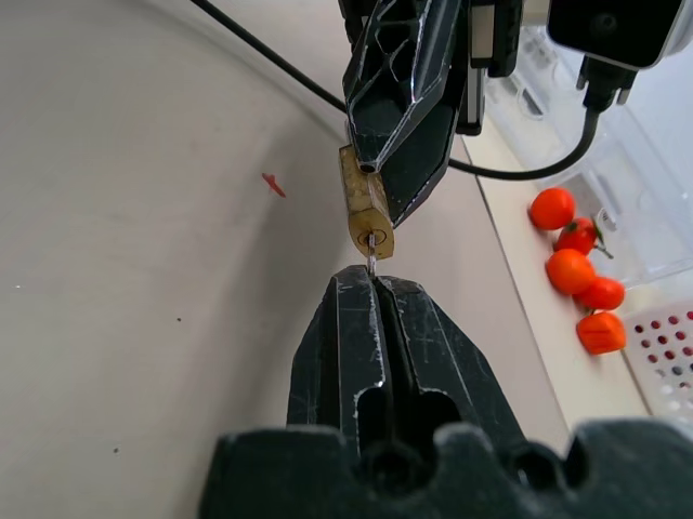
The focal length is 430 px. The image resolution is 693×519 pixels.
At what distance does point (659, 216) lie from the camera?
0.41 metres

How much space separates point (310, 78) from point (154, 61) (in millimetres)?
96

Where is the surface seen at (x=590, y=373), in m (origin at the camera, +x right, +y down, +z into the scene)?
(0.206, 0.097, 0.352)

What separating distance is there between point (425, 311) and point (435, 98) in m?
0.06

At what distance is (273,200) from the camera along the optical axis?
20.4 cm

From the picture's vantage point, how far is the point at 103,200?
0.494ft

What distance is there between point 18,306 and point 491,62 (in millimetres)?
167

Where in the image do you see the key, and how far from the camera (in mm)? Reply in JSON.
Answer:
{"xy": [370, 260], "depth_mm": 102}

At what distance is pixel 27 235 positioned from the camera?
13.0 cm

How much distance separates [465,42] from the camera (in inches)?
5.48

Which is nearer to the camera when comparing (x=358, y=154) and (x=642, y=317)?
(x=358, y=154)

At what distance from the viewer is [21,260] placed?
4.98 inches

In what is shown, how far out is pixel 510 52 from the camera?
5.65 inches

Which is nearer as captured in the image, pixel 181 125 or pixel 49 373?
pixel 49 373

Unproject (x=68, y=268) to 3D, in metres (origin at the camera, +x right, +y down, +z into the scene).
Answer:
(-0.087, 0.004, 0.134)

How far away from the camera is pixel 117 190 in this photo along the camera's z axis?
0.16 m

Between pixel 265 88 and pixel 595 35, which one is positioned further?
pixel 265 88

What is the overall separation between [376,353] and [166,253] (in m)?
0.12
